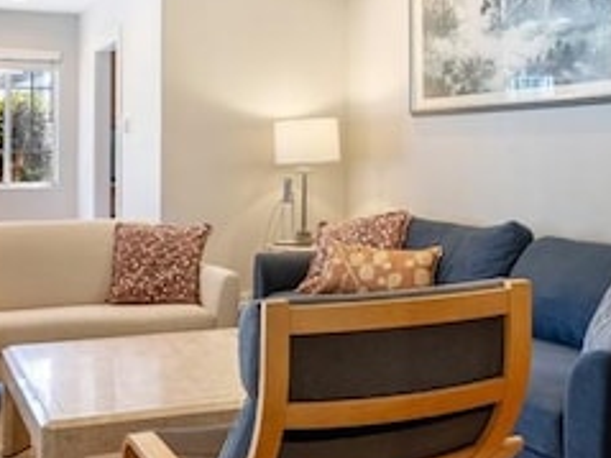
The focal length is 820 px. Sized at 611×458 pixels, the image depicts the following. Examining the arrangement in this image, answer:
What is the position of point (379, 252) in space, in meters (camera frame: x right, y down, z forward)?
(0.31, 0.09, 3.71)

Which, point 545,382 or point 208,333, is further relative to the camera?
point 208,333

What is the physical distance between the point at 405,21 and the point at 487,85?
0.81 meters

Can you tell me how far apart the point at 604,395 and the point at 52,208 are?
5.59 metres

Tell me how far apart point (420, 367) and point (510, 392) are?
230 mm

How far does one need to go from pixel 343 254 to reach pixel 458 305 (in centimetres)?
218

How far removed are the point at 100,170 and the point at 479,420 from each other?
5.33 meters

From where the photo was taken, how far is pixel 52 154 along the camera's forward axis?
274 inches

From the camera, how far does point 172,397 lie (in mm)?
2402

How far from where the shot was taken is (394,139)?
4798 millimetres

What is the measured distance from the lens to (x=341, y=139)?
5223 millimetres

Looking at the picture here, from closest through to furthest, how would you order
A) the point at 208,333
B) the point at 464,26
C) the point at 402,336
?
the point at 402,336 → the point at 208,333 → the point at 464,26

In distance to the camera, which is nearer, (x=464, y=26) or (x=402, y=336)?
(x=402, y=336)

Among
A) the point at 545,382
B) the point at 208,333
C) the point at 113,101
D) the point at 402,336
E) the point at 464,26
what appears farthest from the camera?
the point at 113,101

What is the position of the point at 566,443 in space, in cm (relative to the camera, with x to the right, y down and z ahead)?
(67, 56, 235)

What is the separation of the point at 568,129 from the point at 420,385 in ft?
7.93

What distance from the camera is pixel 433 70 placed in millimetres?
4429

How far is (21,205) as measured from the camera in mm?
6826

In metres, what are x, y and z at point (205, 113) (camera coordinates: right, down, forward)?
(-0.61, -0.69, 4.83)

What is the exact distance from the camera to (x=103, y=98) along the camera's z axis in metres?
6.53

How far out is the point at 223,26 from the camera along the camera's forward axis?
191 inches

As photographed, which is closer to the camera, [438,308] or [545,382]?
[438,308]

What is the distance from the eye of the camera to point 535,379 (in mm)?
2689
